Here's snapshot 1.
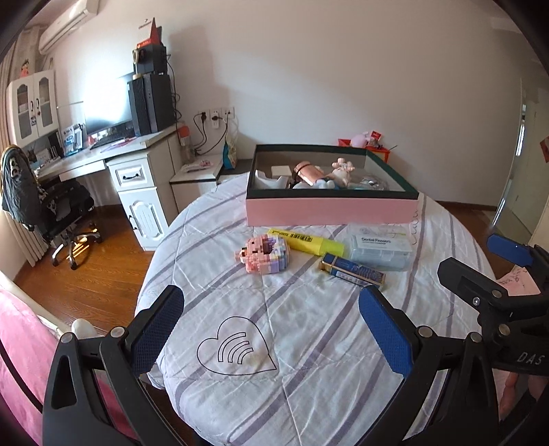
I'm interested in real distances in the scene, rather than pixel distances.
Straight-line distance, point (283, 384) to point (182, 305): 109 mm.
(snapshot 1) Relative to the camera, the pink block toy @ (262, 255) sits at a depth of 234 mm.
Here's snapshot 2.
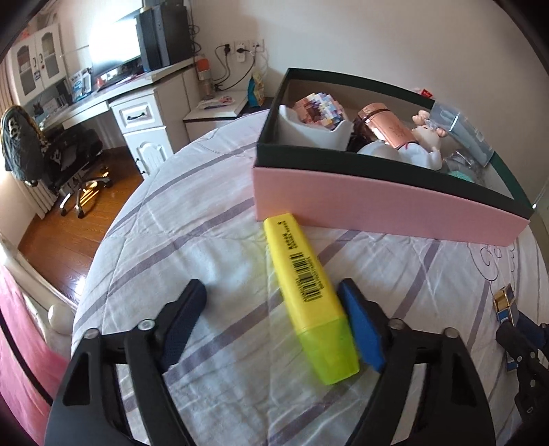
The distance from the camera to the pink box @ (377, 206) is 118 mm.
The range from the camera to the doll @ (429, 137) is 164 mm.
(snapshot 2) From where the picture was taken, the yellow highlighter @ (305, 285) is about 101 mm away.
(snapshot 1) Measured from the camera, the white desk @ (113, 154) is 870 mm away.
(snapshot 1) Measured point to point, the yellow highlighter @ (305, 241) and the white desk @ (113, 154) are 1154 mm apart.
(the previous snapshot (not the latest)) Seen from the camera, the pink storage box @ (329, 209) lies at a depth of 298 mm.
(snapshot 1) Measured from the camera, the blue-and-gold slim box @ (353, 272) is 219 mm away.
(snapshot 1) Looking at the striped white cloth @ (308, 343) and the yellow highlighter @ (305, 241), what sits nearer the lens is the striped white cloth.
